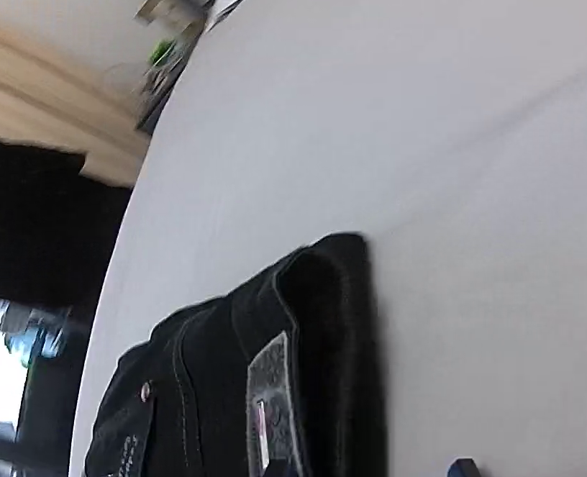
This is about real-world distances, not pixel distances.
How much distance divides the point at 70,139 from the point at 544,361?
2055 mm

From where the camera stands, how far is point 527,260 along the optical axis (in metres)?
0.162

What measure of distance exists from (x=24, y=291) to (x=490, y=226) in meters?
1.605

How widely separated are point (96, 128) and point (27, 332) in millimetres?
963

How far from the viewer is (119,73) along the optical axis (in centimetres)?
217.2

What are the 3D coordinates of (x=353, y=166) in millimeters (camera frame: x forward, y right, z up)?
(308, 40, 51)

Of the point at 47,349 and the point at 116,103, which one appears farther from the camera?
the point at 116,103

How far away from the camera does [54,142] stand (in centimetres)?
173.7

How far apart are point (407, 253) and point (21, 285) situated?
61.49 inches

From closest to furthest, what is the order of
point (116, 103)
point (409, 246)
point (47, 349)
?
point (409, 246)
point (47, 349)
point (116, 103)

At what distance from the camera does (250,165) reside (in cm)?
45.8

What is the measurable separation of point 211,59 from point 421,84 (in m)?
0.837

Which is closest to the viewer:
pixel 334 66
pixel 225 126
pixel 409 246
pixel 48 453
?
pixel 409 246

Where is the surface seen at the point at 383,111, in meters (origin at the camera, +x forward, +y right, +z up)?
(0.318, 0.062, 0.097)

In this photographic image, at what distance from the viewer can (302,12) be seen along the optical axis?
64.4cm

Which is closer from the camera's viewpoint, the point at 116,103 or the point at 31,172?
the point at 31,172

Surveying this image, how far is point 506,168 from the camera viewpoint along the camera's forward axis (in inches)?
7.76

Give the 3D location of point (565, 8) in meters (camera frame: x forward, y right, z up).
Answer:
(0.231, 0.166, 0.170)

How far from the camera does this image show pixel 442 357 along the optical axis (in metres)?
0.168

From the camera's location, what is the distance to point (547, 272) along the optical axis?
0.497 feet

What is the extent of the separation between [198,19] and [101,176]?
0.810 m

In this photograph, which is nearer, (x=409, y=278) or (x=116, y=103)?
(x=409, y=278)

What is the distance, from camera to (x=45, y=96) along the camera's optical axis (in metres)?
1.814
